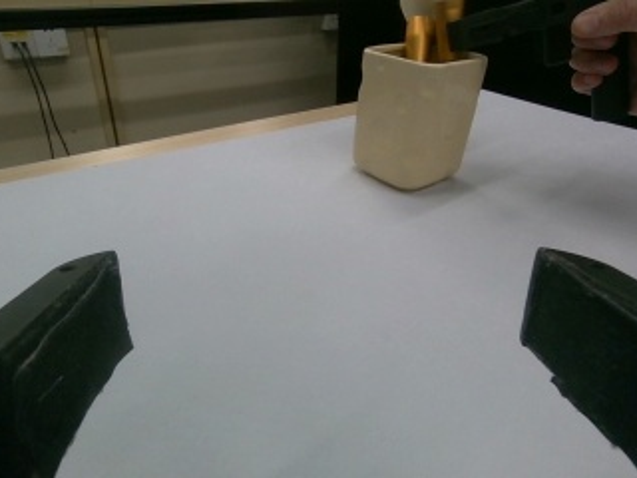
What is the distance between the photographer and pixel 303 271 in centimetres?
28.3

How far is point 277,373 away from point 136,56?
1.44 metres

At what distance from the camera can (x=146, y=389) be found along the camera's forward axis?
19.9 centimetres

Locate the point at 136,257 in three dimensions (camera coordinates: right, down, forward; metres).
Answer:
(-0.123, 0.013, 0.282)

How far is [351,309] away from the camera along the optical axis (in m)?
0.26

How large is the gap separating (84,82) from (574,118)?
1.30m

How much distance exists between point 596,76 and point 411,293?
0.780 ft

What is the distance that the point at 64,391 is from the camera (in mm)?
67

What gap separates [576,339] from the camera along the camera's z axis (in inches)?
3.29

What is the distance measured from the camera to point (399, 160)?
1.222 ft

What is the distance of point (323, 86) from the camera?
1920 mm

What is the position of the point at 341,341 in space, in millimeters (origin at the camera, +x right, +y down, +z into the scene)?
(12, 55, 235)

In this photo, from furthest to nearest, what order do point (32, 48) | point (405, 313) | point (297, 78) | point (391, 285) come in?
point (297, 78), point (32, 48), point (391, 285), point (405, 313)

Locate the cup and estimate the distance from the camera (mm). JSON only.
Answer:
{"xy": [417, 114], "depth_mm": 347}

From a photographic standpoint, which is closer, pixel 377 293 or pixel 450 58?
pixel 377 293

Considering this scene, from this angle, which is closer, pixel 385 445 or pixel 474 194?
pixel 385 445

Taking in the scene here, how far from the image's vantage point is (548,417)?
0.677 ft

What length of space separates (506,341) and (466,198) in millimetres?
172
